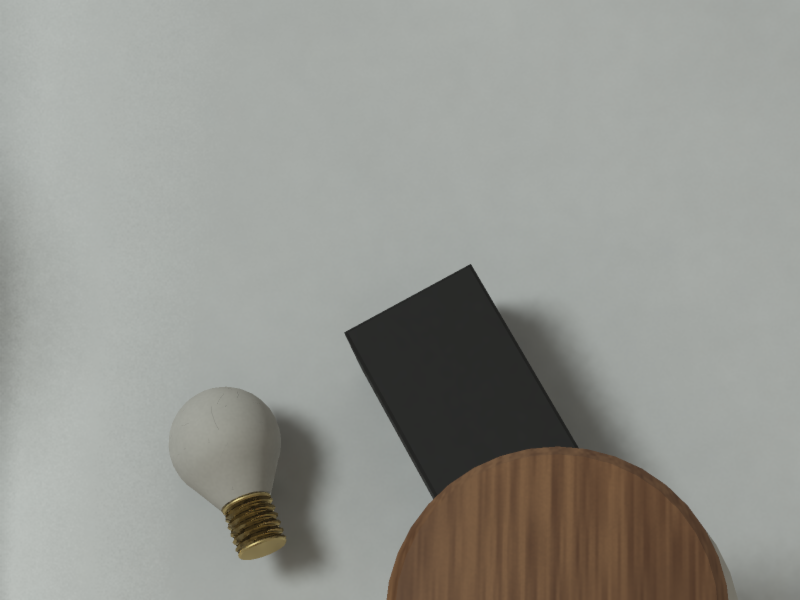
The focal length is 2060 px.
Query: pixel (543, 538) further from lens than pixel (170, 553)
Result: Nope.
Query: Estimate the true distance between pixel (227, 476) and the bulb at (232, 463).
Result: About 0.003 metres.
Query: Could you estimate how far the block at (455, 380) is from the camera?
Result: About 0.458 metres.
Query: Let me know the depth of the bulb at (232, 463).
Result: About 0.464 metres.
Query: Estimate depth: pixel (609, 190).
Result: About 0.499 metres.
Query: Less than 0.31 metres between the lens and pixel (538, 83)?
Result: Nope.
